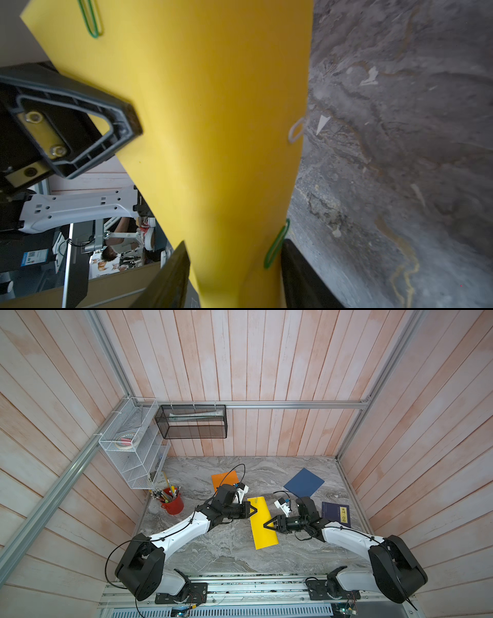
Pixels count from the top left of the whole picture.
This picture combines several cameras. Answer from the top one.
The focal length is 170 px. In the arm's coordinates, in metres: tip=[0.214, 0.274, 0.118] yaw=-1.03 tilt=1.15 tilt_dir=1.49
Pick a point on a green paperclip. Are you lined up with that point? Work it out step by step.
Green paperclip: pixel (277, 243)
Where the gripper would land if it went straight down: (238, 249)
Offset right in the picture ≈ 0.018 m
Offset up in the picture ≈ 0.007 m
Picture right, in the arm's axes = (cos(yaw), sin(yaw)) = (cos(-1.03), sin(-1.03)) = (0.515, -0.857)
Picture up, in the arm's axes = (-sin(yaw), cos(yaw)) = (0.857, 0.515)
Move = offset right · picture right + offset up · picture up = 0.018 · (0.515, -0.857) + 0.007 · (0.857, 0.515) = (0.015, -0.012) m
Goal = tip + move = (0.214, 0.274) + (0.015, -0.012) = (0.229, 0.262) m
Distance to move = √(0.015² + (-0.012)²) = 0.019 m
Lined up (within 0.02 m)? 0.019 < 0.02, so yes
